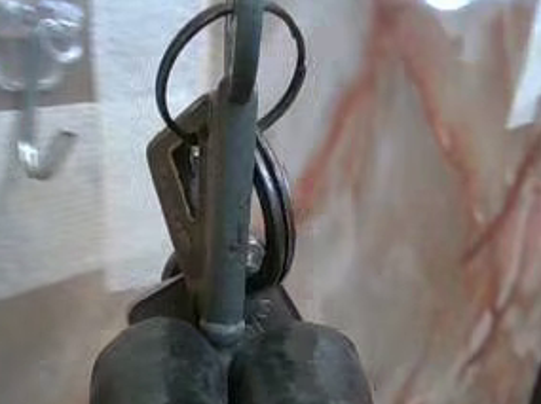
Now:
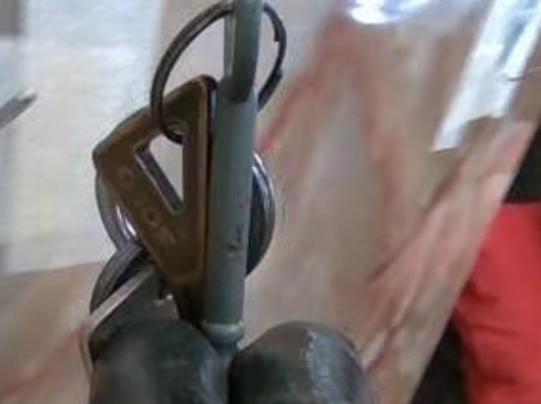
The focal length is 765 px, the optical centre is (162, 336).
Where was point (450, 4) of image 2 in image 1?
out of view
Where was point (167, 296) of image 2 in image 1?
moved
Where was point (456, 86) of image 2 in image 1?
[521, 61]
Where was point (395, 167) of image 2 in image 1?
[468, 152]
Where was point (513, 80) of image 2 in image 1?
out of view
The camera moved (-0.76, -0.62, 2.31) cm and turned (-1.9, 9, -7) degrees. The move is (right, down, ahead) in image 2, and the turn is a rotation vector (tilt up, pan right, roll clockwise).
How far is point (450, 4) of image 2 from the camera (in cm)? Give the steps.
Same point in image 1: out of view, so can't triangulate
Depth by eye ≈ 25.5 cm
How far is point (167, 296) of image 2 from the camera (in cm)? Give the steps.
Same point in image 1: it moved, so can't triangulate
Depth by eye ≈ 11.7 cm
